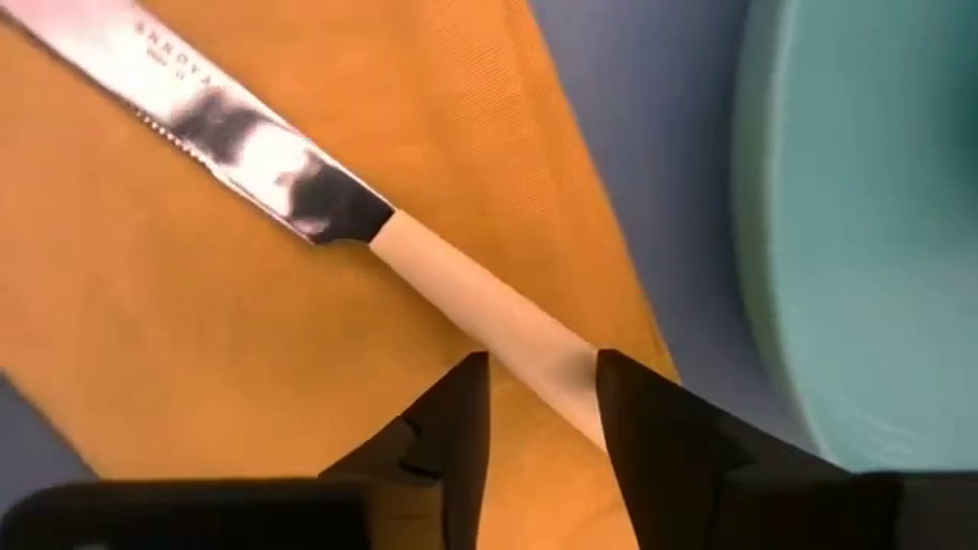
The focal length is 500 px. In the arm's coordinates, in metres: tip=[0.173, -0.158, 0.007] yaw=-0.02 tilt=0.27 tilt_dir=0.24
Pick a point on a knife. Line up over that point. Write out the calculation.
Knife: pixel (369, 228)
Where the gripper would land: (538, 366)
Offset right in the image ~ -0.034 m
Offset up in the image ~ 0.031 m
Image right, in the arm's axes = (cos(yaw), sin(yaw)) = (cos(-0.02), sin(-0.02)) = (1.000, -0.020)
Image up, in the arm's axes = (-sin(yaw), cos(yaw)) = (0.020, 1.000)
Move = offset right * image right + offset up * image up = -0.034 * (1.000, -0.020) + 0.031 * (0.020, 1.000) = (-0.033, 0.032) m
Goal = tip + move = (0.173, -0.158) + (-0.033, 0.032) = (0.140, -0.126) m
Length of the move = sqrt((-0.033)**2 + 0.032**2) = 0.046 m
Lined up to begin with (within 0.02 m)? 0.046 >= 0.02, so no
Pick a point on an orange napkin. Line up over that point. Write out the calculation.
Orange napkin: pixel (185, 307)
Where the gripper would land: (538, 366)
Offset right in the image ~ -0.069 m
Offset up in the image ~ 0.018 m
Image right, in the arm's axes = (cos(yaw), sin(yaw)) = (cos(-0.02), sin(-0.02)) = (1.000, -0.020)
Image up, in the arm's axes = (-sin(yaw), cos(yaw)) = (0.020, 1.000)
Move = offset right * image right + offset up * image up = -0.069 * (1.000, -0.020) + 0.018 * (0.020, 1.000) = (-0.069, 0.019) m
Goal = tip + move = (0.173, -0.158) + (-0.069, 0.019) = (0.104, -0.139) m
Length of the move = sqrt((-0.069)**2 + 0.019**2) = 0.072 m
Lined up to begin with (within 0.02 m)? 0.072 >= 0.02, so no
